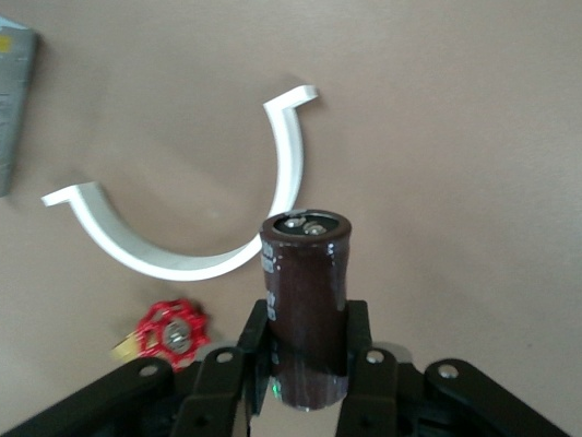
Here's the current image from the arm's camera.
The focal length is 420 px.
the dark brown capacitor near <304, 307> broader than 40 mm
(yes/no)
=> no
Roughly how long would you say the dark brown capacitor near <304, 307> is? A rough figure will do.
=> Around 66 mm, longest side.
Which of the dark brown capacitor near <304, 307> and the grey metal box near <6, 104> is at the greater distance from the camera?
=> Looks like the grey metal box.
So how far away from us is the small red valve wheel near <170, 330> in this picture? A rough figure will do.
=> Looks like 283 mm.
